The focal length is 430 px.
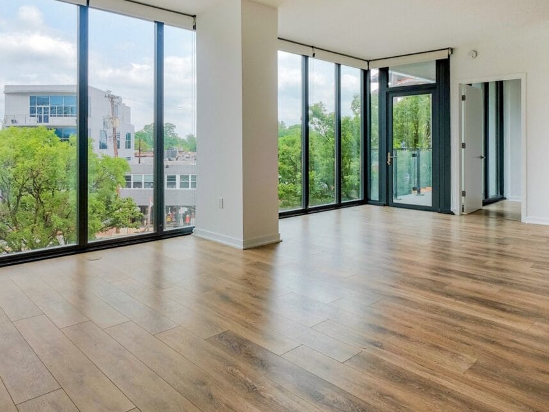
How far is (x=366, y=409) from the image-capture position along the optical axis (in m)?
1.70

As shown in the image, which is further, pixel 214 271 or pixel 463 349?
pixel 214 271

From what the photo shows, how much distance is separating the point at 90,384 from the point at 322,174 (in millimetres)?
5622

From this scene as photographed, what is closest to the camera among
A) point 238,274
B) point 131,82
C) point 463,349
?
point 463,349

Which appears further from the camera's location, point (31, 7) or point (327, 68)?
point (327, 68)

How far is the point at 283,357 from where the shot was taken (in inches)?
82.8

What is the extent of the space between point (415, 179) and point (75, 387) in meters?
6.72

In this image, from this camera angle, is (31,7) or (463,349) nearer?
(463,349)

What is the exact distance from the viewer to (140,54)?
4.59m

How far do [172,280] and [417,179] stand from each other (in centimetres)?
541

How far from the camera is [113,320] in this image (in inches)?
98.5

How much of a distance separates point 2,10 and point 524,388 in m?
4.60

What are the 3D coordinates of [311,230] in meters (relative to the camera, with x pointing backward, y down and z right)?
(-5.44, 0.30, 0.46)

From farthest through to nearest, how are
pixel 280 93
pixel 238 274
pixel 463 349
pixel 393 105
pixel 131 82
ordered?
pixel 393 105, pixel 280 93, pixel 131 82, pixel 238 274, pixel 463 349

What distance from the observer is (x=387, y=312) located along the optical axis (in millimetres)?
2714

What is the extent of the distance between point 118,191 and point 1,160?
1.16 m

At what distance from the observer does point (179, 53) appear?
4.89 metres

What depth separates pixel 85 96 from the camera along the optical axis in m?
4.12

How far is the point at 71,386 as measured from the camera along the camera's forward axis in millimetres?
1795

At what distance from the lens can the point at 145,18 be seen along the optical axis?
447 centimetres

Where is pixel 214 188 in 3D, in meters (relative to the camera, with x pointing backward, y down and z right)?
(-4.80, -0.20, -0.69)

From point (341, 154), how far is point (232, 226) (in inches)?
133

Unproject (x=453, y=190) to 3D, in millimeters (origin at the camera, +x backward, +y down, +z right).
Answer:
(-7021, -269, 2835)
